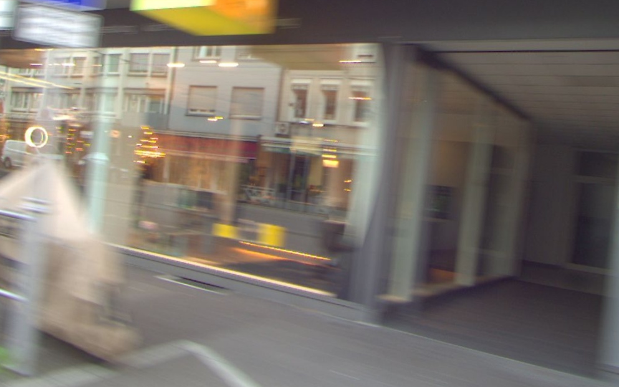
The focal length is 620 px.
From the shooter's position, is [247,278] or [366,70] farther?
[366,70]

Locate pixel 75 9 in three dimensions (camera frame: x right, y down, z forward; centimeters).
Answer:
(-158, -120, 419)

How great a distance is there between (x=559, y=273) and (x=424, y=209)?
9304 mm

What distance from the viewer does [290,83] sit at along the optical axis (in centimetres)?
1069

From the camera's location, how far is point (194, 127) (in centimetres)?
1800

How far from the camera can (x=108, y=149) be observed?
9.19 metres

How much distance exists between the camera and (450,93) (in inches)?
385

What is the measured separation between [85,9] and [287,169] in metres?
17.0

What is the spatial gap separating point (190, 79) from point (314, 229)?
12.4 feet

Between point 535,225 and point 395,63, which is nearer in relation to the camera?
point 395,63

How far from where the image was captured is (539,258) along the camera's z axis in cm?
1538

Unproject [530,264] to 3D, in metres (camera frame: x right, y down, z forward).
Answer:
(5.58, 1.73, 15.45)

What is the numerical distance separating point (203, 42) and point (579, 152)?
11.0 metres

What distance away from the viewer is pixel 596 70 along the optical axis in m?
7.06

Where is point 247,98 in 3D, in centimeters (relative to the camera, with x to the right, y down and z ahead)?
(-134, -199, 1340)

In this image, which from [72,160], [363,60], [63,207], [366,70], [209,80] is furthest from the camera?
[72,160]

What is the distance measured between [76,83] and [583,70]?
454 inches

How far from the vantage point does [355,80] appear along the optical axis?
31.6 feet

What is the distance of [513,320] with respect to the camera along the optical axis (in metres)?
7.75

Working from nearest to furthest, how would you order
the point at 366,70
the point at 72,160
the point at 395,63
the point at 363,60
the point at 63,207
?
the point at 63,207, the point at 395,63, the point at 363,60, the point at 366,70, the point at 72,160

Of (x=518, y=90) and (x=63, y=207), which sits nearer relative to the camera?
(x=63, y=207)

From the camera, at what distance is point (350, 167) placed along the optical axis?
43.3ft

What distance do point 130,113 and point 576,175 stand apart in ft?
36.6
